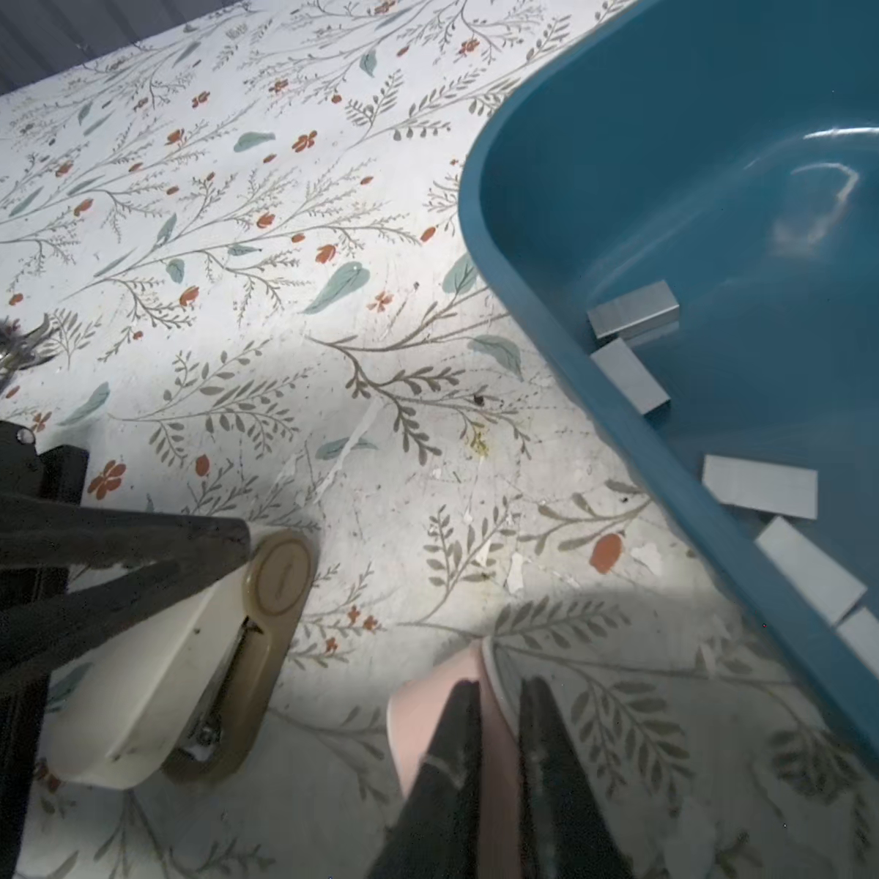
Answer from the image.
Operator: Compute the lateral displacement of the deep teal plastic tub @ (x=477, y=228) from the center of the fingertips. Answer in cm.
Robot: left 0.3
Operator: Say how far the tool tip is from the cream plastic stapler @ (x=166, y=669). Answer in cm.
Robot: 8.0
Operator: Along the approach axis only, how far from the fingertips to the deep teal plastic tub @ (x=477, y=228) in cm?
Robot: 5.4
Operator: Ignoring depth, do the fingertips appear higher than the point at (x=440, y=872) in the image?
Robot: yes
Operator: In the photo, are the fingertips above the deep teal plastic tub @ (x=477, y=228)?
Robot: no
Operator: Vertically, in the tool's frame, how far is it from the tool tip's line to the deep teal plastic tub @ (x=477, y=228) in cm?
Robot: up 7.5
